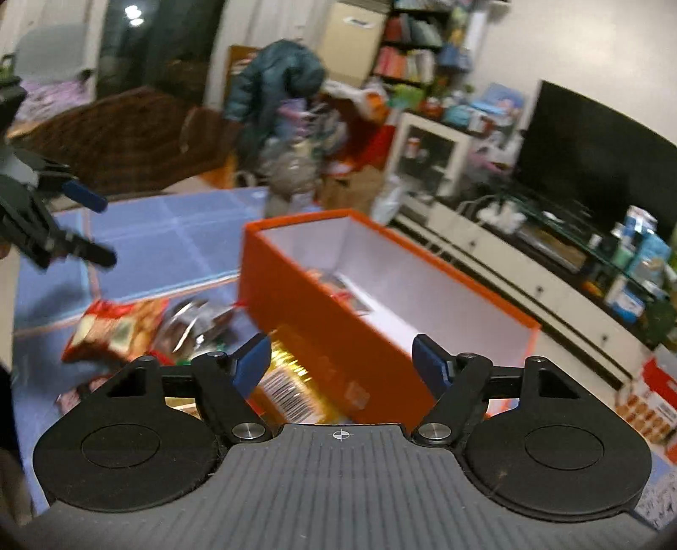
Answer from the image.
> Estimate the true distance between the spot at (125,180) and the spot at (443,76). Report lengths in meters.
1.99 meters.
> camera to the spot at (381,58) distance pls
Report lengths in meters.
2.05 meters.
> Need the farther of the spot at (205,397) and the spot at (334,75) from the camera.
The spot at (334,75).
> From this vantage point, how far off is the spot at (443,76) (meters)?
1.76 meters.
> What's the z-distance of the spot at (384,165) from the camera (meters)?
1.92 meters.
> Along the viewing direction, how far away is the spot at (331,172) (meters)?
1.77 meters.
> What's the length of the vector from the spot at (381,58) to the spot at (334,75) (meters)?
0.39 meters.
> Please compute the straight-line distance between the spot at (331,172) and the spot at (205,397). Report lengths in meters.
1.80 meters.
